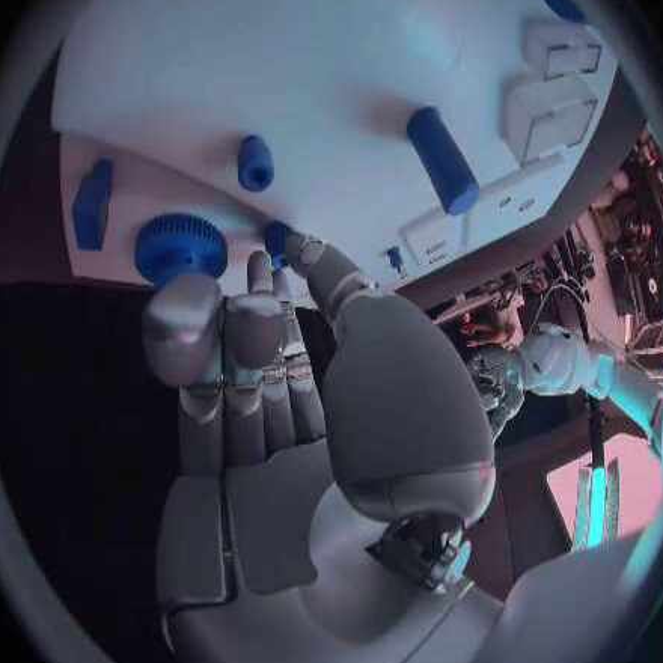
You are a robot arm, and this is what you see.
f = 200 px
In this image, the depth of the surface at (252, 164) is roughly 5.5 centimeters.
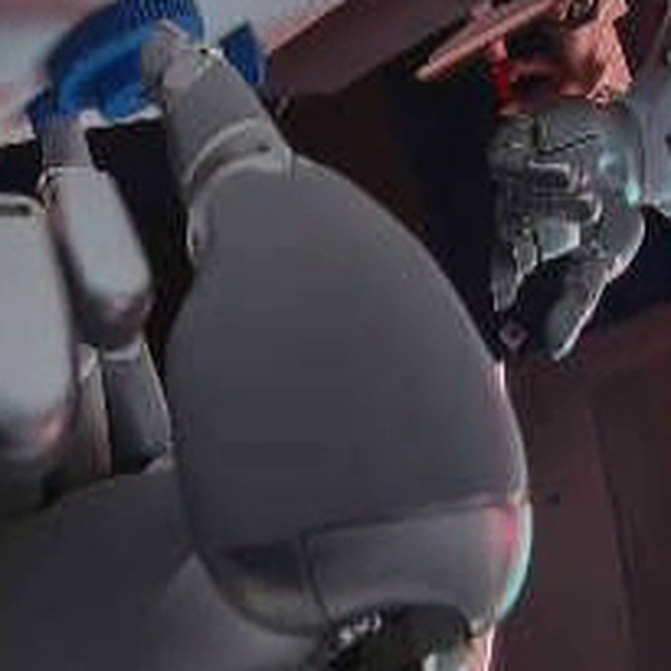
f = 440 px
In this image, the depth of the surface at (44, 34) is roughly 9.9 centimeters.
